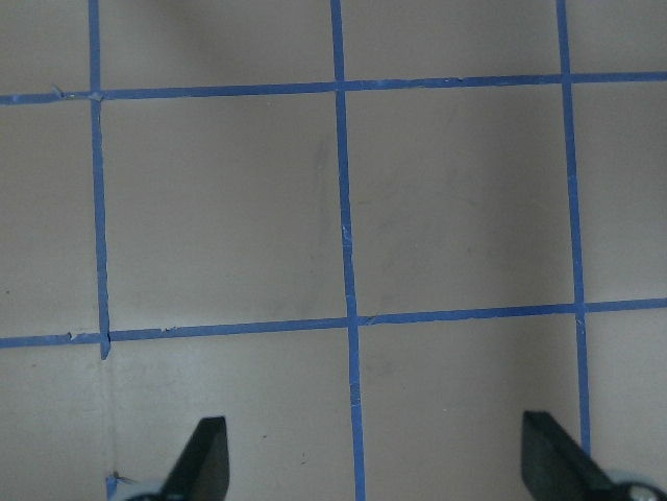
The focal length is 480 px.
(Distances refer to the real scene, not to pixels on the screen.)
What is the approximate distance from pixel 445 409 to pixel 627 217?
27.8cm

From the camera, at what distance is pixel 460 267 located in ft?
1.641

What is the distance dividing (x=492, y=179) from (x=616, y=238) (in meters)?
0.147

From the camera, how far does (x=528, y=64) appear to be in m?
0.505

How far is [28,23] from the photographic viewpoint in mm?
479

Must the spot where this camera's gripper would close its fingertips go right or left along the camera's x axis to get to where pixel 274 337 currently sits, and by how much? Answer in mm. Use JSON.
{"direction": "left", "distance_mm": 73}

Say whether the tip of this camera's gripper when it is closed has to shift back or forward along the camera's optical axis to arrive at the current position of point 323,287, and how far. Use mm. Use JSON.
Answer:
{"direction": "forward", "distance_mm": 333}

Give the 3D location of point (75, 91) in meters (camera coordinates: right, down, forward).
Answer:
(-0.259, -0.158, 0.481)

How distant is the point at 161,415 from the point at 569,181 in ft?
1.582

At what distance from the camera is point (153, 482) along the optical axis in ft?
1.586

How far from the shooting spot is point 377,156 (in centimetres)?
49.6

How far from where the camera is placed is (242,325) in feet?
1.601

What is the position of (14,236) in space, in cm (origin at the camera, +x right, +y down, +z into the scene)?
(-31.8, -1.4, 47.7)

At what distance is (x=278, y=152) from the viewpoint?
49.1 centimetres

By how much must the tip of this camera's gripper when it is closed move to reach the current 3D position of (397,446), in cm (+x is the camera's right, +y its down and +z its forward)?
(5.2, 14.2, 33.6)

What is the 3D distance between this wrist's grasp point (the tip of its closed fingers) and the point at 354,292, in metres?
0.335

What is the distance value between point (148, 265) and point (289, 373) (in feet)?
0.582

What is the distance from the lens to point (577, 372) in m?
0.506

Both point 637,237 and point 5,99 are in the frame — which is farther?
point 637,237

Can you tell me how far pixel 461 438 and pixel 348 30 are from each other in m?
0.434

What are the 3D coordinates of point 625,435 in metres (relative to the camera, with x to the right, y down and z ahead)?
(0.306, 0.195, 0.509)

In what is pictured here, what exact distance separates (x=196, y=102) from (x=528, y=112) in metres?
0.341

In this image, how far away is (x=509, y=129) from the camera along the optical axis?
0.503m
